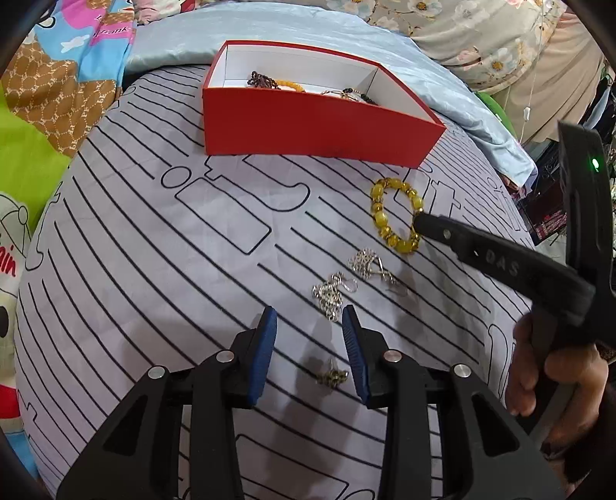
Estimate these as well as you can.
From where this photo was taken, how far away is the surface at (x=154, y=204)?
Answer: 14.9 cm
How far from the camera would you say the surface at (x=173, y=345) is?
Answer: 11.5 cm
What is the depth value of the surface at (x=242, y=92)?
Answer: 13.6 cm
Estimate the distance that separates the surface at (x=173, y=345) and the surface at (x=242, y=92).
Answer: 17.2 cm
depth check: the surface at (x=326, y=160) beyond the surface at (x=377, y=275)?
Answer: Yes
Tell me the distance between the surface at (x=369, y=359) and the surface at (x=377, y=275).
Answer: 9.9 cm
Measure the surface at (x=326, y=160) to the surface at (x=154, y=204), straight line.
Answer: 15.5 cm
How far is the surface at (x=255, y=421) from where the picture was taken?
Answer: 10.6 cm
